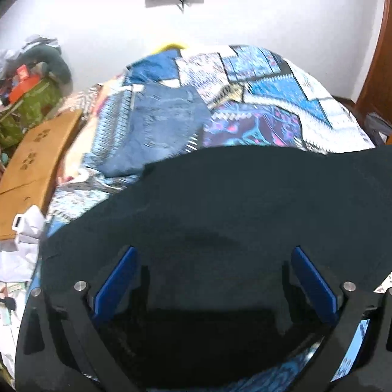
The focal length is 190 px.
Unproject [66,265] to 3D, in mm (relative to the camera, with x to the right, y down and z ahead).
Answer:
(-169, 88, 183)

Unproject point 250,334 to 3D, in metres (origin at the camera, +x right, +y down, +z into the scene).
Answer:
(0.032, 0.088, 0.090)

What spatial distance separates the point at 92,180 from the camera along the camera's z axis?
11.84 inches

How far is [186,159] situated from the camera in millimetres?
225

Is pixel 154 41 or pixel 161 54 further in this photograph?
pixel 154 41

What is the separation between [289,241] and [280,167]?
3.64 inches

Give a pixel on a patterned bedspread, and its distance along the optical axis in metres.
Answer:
(274,99), 0.332 metres

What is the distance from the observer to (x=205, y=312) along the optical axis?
10.7 cm

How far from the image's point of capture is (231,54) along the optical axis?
543mm

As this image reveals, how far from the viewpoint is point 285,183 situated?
174mm

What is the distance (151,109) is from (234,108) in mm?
236

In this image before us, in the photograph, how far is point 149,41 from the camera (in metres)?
0.989

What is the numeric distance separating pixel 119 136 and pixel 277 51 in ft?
5.144

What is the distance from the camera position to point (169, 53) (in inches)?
22.60

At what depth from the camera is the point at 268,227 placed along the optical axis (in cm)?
14.4

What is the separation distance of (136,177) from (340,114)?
55.3 centimetres

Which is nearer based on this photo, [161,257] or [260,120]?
[161,257]

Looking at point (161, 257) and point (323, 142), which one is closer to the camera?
point (161, 257)
